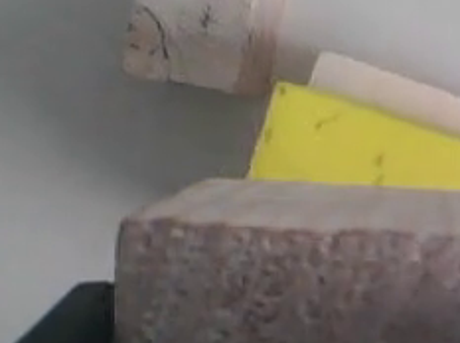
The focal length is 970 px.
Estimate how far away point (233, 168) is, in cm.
35.0
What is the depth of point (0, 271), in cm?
36.9
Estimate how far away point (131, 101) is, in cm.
36.1
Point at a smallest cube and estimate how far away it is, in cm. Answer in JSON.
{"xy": [202, 28], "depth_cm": 31.4}
